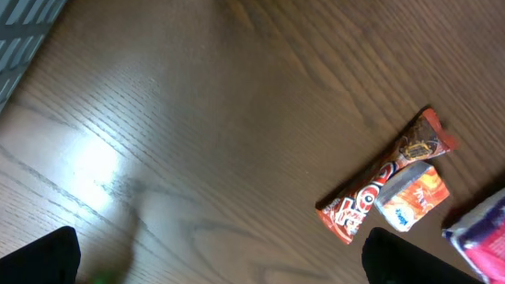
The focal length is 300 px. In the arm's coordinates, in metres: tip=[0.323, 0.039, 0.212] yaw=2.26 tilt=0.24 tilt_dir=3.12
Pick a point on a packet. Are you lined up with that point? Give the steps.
Packet: at (425, 142)
Spot straight below the gripper: (185, 113)
Error right in the picture ≈ 0.257 m
Error up in the picture ≈ -0.029 m
Picture right, in the arm's axes = (cos(yaw), sin(yaw)) = (cos(2.26), sin(2.26)) = (-0.636, 0.772)
Picture up, in the arm's axes = (-sin(yaw), cos(yaw)) = (-0.772, -0.636)
Move = error right × picture right + error up × picture up = 0.257 × (-0.636, 0.772) + (-0.029) × (-0.772, -0.636) = (-0.141, 0.217) m
New position = tip + move = (0.323, 0.039) + (-0.141, 0.217) = (0.182, 0.256) m
Length of the move = √((-0.141)² + 0.217²) = 0.259 m
Lined up (within 0.02 m)? 0.259 ≥ 0.02, so no
